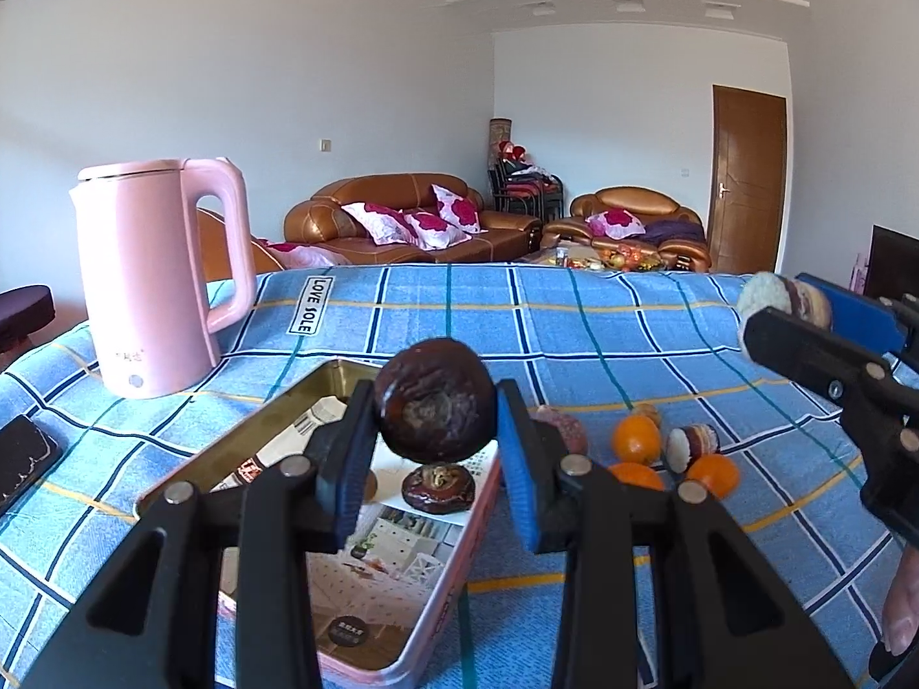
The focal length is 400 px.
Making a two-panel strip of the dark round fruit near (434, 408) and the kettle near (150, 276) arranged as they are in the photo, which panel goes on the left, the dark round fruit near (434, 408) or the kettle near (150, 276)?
the kettle
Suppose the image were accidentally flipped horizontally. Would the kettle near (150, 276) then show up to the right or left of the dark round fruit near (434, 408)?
right
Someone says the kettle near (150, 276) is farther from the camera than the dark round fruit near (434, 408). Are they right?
yes
